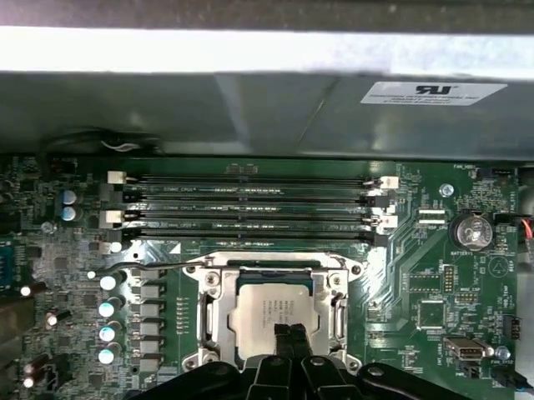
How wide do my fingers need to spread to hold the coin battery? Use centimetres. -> about 2.4 cm
